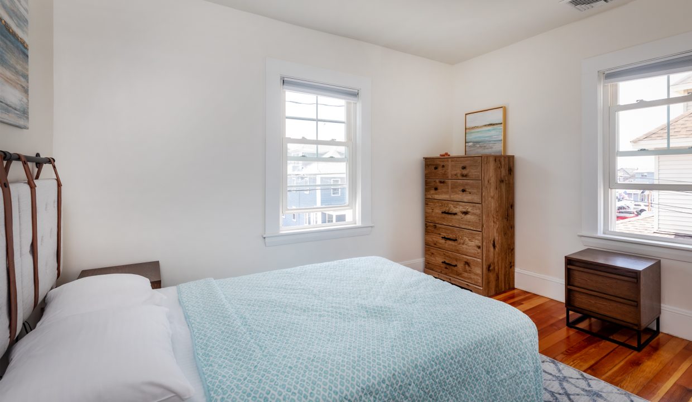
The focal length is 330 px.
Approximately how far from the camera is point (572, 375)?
2.06 m

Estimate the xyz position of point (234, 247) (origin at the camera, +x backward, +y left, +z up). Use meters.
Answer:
(-2.83, 0.97, -0.40)

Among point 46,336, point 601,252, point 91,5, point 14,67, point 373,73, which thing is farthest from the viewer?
point 373,73

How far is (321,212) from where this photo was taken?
3377 mm

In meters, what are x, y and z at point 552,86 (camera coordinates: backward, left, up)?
(-3.23, -2.04, 1.13)

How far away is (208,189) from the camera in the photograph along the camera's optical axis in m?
2.70

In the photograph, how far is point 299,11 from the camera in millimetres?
2828

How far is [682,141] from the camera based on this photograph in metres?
2.54

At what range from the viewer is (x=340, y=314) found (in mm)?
1557

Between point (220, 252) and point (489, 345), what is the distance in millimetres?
2190

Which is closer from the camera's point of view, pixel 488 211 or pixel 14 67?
pixel 14 67

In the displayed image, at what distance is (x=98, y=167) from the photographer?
7.59 ft

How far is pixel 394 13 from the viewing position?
2.88 metres

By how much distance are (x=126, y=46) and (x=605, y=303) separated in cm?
407

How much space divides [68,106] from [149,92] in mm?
506

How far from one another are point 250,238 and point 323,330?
1.71 meters

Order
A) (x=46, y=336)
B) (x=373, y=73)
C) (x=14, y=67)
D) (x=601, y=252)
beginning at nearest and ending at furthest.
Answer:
(x=46, y=336)
(x=14, y=67)
(x=601, y=252)
(x=373, y=73)

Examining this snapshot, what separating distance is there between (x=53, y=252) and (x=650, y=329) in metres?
4.22

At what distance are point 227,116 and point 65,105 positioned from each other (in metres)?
1.06

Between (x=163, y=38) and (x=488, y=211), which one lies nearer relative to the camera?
(x=163, y=38)

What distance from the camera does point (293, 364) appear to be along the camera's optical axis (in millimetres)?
1133

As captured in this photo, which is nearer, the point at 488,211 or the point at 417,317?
the point at 417,317

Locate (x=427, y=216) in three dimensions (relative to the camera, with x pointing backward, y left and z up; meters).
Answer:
(-3.93, -0.97, -0.19)
